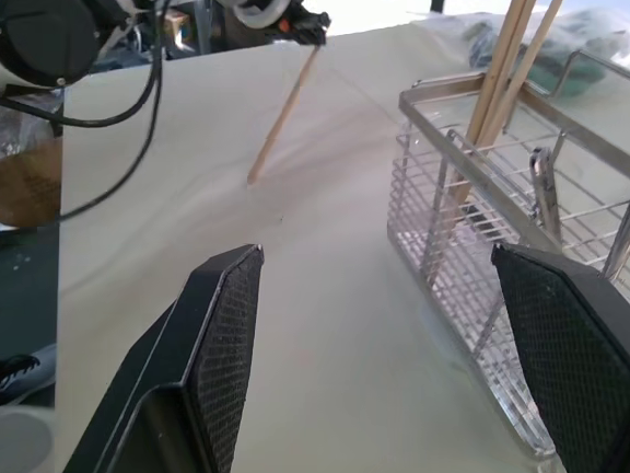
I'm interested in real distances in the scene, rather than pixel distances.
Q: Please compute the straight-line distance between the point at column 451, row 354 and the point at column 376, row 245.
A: 4.6 in
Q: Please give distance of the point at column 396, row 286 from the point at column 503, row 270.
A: Straight line: 9.8 in.
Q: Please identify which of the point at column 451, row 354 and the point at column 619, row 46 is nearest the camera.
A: It looks like the point at column 451, row 354 is nearer.
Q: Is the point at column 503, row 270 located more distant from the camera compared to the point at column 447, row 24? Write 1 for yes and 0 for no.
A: 0
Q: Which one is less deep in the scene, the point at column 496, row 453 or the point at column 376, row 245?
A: I'd say the point at column 496, row 453.
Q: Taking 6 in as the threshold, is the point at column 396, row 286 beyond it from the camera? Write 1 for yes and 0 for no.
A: 1
